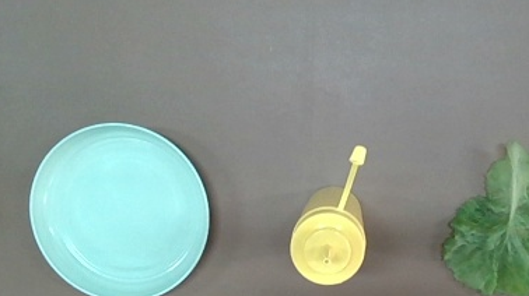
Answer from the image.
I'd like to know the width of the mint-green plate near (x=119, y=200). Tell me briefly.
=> The mint-green plate near (x=119, y=200) measures 19.8 cm across.
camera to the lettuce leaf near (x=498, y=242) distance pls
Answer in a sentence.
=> The z-distance from the camera to the lettuce leaf near (x=498, y=242) is 58.5 cm.
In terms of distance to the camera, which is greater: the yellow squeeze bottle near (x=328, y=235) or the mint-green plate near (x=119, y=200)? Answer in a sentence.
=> Of the yellow squeeze bottle near (x=328, y=235) and the mint-green plate near (x=119, y=200), the one sitting further away is the mint-green plate.
